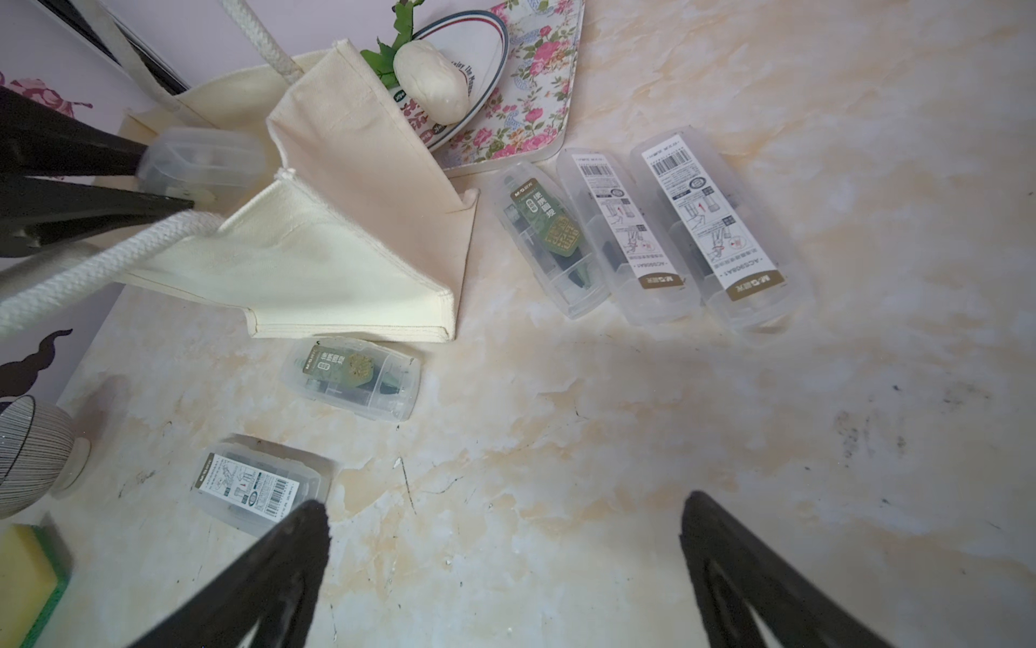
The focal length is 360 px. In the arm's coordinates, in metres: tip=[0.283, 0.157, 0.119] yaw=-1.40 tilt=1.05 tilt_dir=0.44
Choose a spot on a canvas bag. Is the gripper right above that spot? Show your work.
Canvas bag: pixel (340, 252)
Spot straight below the gripper: (596, 529)
Gap right in the picture ≈ -0.111 m
Gap up in the picture ≈ 0.127 m
Picture right, in the arm's axes = (cos(yaw), sin(yaw)) = (cos(-1.40), sin(-1.40)) = (0.170, -0.985)
Picture up, in the arm's axes = (-sin(yaw), cos(yaw)) = (0.985, 0.170)
Move = gap right · picture right + gap up · picture up = -0.111 · (0.170, -0.985) + 0.127 · (0.985, 0.170) = (0.106, 0.131) m
Goal = tip + move = (0.283, 0.157) + (0.106, 0.131) = (0.389, 0.288) m
Distance to move = √(0.106² + 0.131²) = 0.169 m
Lined up (within 0.02 m)? 0.169 ≥ 0.02, so no
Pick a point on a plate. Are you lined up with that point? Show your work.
Plate: pixel (469, 34)
Spot straight below the gripper: (596, 529)
Gap right in the picture ≈ -0.074 m
Gap up in the picture ≈ 0.421 m
Picture right, in the arm's axes = (cos(yaw), sin(yaw)) = (cos(-1.40), sin(-1.40)) = (0.170, -0.985)
Picture up, in the arm's axes = (-sin(yaw), cos(yaw)) = (0.985, 0.170)
Move = gap right · picture right + gap up · picture up = -0.074 · (0.170, -0.985) + 0.421 · (0.985, 0.170) = (0.402, 0.144) m
Goal = tip + move = (0.283, 0.157) + (0.402, 0.144) = (0.685, 0.301) m
Distance to move = √(0.402² + 0.144²) = 0.427 m
Lined up (within 0.02 m)? 0.427 ≥ 0.02, so no
